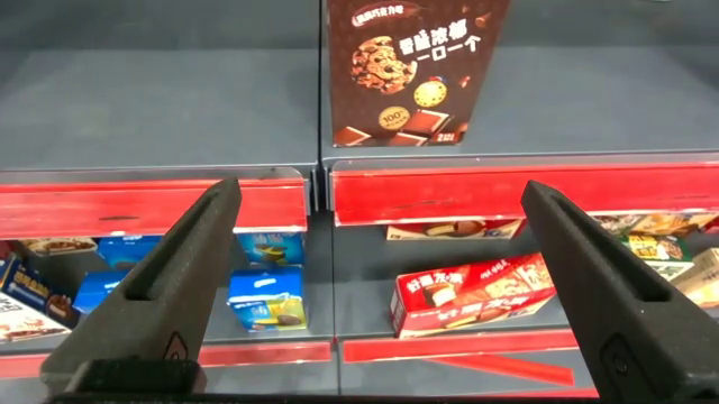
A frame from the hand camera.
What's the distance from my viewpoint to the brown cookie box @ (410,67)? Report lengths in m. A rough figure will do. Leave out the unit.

0.21

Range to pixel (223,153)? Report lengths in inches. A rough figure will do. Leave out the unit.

10

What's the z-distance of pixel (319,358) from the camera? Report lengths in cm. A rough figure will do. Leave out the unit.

57

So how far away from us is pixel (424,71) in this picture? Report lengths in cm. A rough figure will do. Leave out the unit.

21

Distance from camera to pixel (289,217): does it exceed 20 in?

No.

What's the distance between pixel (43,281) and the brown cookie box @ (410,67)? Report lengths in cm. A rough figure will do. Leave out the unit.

58

